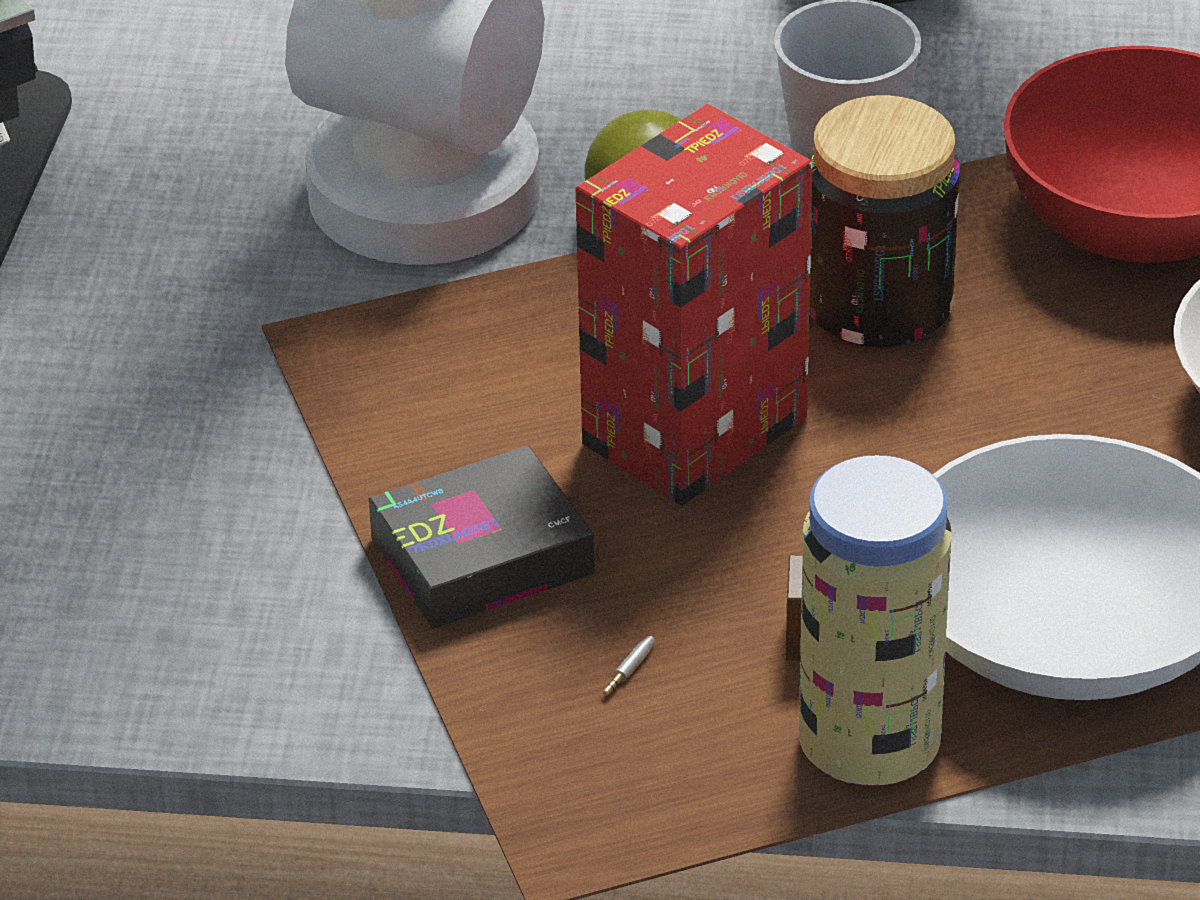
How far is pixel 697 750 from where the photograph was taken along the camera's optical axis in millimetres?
1908

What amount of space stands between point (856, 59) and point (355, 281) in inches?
11.88

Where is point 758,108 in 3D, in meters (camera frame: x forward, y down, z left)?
(2.288, -0.190, -0.088)

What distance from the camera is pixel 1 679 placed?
76.96 inches

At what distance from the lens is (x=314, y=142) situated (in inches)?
87.11

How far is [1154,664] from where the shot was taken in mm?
1935

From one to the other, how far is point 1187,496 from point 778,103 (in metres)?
0.418

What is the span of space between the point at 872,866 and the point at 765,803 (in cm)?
113.0

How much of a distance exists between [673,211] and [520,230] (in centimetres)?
27.1

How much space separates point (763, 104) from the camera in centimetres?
229.1

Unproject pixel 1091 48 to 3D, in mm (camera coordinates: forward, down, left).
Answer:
(2326, -226, -277)

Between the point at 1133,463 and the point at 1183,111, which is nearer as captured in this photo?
the point at 1133,463

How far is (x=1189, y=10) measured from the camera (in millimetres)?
2352

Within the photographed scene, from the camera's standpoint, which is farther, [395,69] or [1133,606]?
[395,69]

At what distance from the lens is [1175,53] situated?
87.23 inches

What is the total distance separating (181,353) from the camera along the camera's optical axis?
2135 millimetres

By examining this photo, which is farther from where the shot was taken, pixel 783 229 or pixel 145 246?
pixel 145 246
